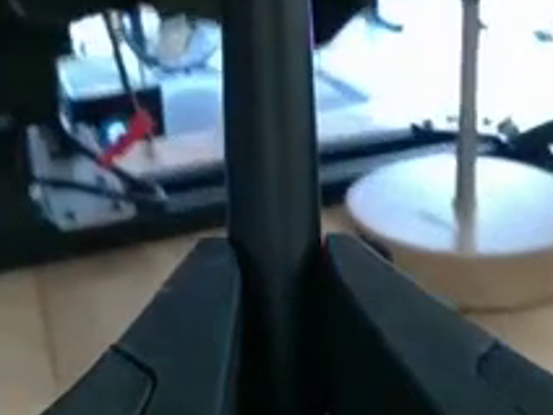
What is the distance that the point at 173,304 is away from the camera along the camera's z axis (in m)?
0.084

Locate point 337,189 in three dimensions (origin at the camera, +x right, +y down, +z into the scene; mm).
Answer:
(41, -14, 586)

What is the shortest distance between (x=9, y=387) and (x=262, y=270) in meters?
0.347

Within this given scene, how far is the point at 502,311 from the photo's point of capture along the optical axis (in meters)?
0.463

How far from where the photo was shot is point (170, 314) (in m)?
0.082

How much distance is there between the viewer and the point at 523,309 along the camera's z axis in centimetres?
46.4

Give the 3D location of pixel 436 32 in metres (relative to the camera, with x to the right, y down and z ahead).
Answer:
(0.808, -0.895, 4.321)

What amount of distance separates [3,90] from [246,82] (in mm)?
403

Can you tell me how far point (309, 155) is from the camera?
4.40 inches

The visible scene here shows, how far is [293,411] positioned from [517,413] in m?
0.040

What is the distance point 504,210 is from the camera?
49.7 cm

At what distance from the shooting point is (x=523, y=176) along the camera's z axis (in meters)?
0.536

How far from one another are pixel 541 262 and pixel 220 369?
1.359 ft

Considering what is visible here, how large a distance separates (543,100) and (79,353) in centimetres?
313.3

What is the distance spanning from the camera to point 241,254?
0.351ft

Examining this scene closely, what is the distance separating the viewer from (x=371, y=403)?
0.272 feet

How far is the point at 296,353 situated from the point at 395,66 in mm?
3746

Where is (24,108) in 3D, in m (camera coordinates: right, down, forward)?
(-0.150, -0.059, 0.493)

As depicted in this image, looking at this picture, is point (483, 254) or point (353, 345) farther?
point (483, 254)
